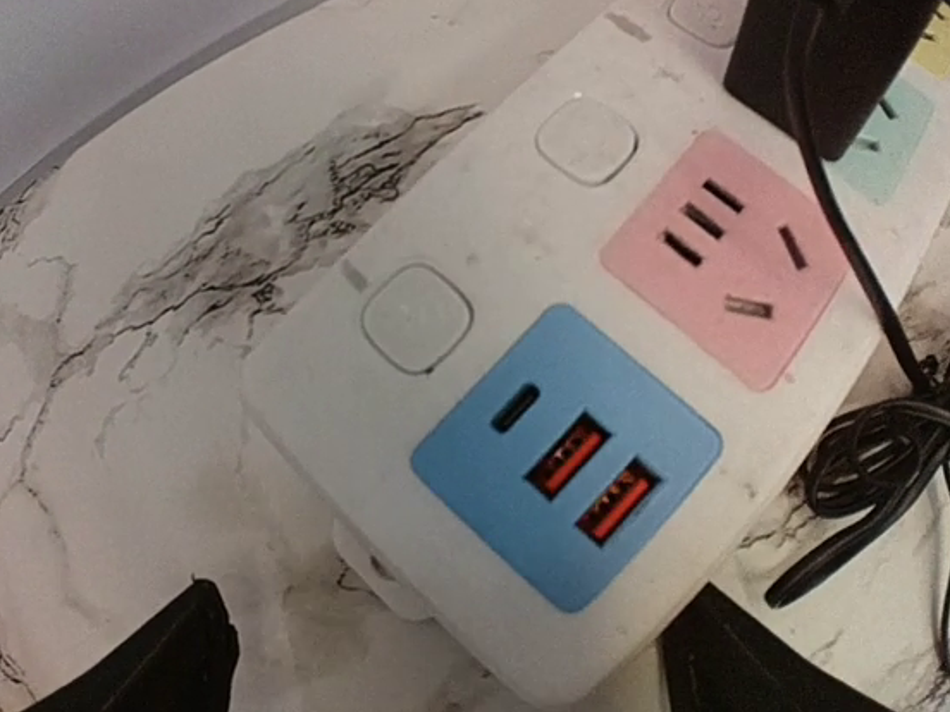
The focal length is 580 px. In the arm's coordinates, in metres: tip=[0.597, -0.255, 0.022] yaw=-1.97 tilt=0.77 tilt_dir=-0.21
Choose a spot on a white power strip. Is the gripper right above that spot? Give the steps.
White power strip: pixel (508, 319)
Going straight down, the gripper lands at: (457, 604)
Gap right in the picture ≈ 0.014 m
Gap up in the picture ≈ 0.046 m
Picture right, in the arm's axes = (cos(yaw), sin(yaw)) = (cos(-1.97), sin(-1.97)) = (-0.389, -0.921)
Picture up, in the arm's axes = (-sin(yaw), cos(yaw)) = (0.921, -0.389)
Move = gap right × picture right + gap up × picture up = 0.014 × (-0.389, -0.921) + 0.046 × (0.921, -0.389) = (0.037, -0.031) m
New position = tip + move = (0.597, -0.255) + (0.037, -0.031) = (0.634, -0.286) m
Length of the move = √(0.037² + (-0.031)²) = 0.048 m
Lined up (within 0.02 m)? 0.048 ≥ 0.02, so no
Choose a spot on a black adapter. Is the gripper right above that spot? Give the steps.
Black adapter: pixel (887, 9)
Going straight down, the gripper lands at: (457, 604)
Gap right in the picture ≈ 0.071 m
Gap up in the picture ≈ 0.077 m
Picture right, in the arm's axes = (cos(yaw), sin(yaw)) = (cos(-1.97), sin(-1.97)) = (-0.389, -0.921)
Picture up, in the arm's axes = (-sin(yaw), cos(yaw)) = (0.921, -0.389)
Move = gap right × picture right + gap up × picture up = 0.071 × (-0.389, -0.921) + 0.077 × (0.921, -0.389) = (0.043, -0.095) m
New position = tip + move = (0.597, -0.255) + (0.043, -0.095) = (0.640, -0.350) m
Length of the move = √(0.043² + (-0.095)²) = 0.104 m
Lined up (within 0.02 m)? 0.104 ≥ 0.02, so no
